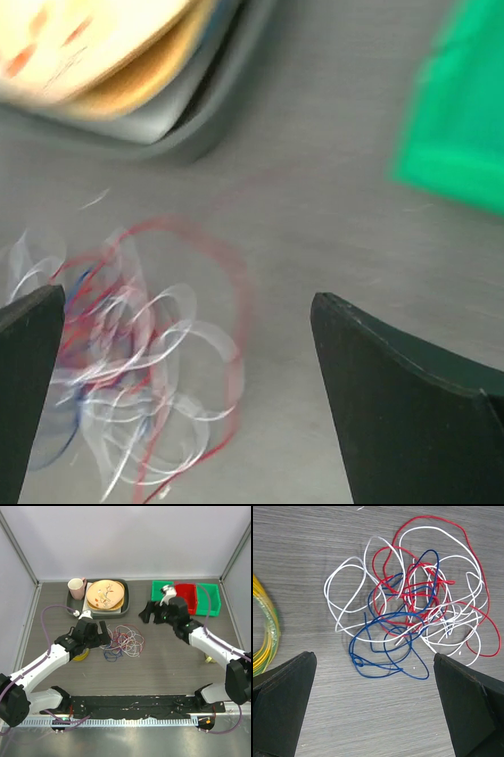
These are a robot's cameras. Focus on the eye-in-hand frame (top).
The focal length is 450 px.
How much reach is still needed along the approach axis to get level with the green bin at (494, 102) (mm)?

About 166 millimetres along the axis.

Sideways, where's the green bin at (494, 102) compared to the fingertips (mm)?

Best guess: 190 millimetres to the right.

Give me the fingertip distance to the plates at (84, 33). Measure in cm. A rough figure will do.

26 centimetres in a straight line.

